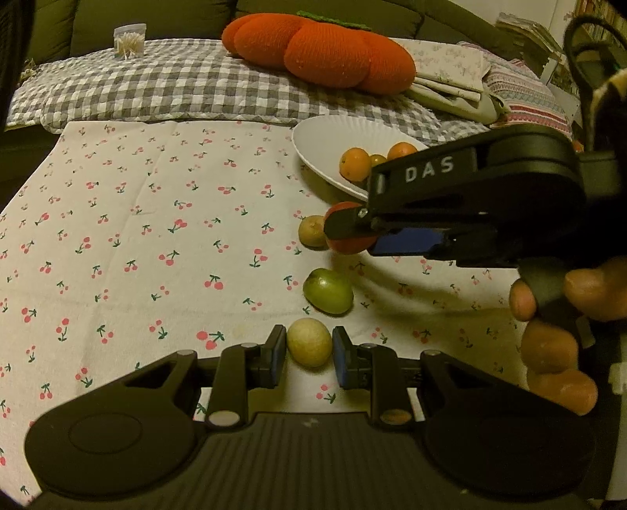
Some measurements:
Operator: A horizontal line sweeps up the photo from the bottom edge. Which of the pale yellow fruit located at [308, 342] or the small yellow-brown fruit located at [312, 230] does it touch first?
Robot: the pale yellow fruit
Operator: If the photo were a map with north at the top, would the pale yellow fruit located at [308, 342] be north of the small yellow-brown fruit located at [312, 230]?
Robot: no
